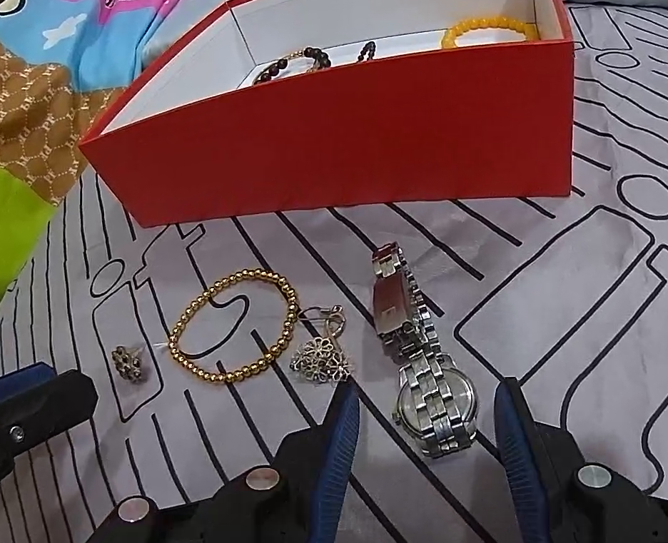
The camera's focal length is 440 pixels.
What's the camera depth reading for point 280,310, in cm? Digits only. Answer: 16.8
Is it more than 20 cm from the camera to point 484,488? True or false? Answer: false
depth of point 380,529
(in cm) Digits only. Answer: 10.9
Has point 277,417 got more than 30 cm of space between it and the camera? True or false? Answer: false
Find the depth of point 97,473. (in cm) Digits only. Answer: 15.7
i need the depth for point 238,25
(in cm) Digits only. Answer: 30.8
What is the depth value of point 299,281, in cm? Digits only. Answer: 17.3
